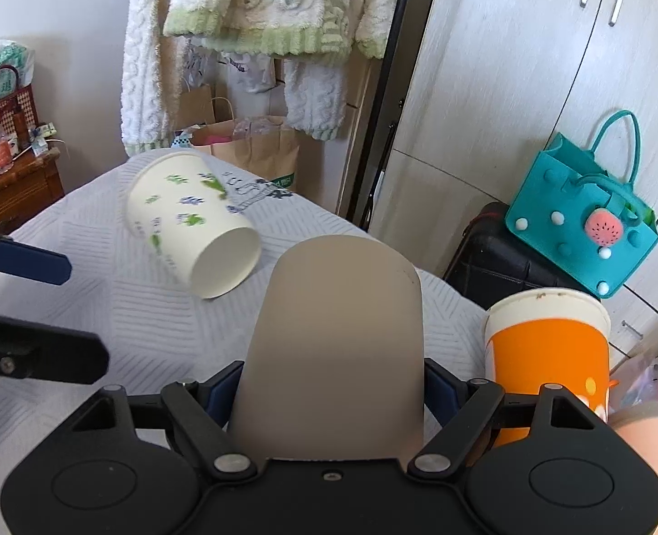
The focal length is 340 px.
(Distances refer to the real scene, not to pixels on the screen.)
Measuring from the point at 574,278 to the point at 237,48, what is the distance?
31.19 inches

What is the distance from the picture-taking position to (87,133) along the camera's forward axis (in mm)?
980

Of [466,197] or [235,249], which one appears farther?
[466,197]

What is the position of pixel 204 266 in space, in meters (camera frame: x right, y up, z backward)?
(-0.068, 0.001, -0.177)

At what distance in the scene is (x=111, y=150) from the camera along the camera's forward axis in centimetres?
112.7

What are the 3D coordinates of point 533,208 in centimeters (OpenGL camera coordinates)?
(39.2, 12.0, -56.1)

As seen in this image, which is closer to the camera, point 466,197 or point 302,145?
point 466,197

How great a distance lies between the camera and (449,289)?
252 millimetres

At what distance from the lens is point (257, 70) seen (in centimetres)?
100.8

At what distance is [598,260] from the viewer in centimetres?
50.7

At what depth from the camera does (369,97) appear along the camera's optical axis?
960 millimetres

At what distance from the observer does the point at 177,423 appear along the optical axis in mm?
69

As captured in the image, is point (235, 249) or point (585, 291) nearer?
point (235, 249)

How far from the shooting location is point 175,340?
182 mm

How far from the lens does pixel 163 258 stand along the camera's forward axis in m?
0.184

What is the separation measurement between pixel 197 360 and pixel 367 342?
115mm

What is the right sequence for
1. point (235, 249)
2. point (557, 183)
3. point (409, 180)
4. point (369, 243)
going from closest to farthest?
point (369, 243), point (235, 249), point (557, 183), point (409, 180)

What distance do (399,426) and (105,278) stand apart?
8.47 inches

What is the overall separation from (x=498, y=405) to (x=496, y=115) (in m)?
0.771

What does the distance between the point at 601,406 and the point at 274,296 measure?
6.57 inches

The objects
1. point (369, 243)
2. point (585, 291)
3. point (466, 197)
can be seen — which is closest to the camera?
point (369, 243)

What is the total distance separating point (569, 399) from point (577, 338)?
0.087m

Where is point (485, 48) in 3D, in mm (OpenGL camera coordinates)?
(342, 489, -574)
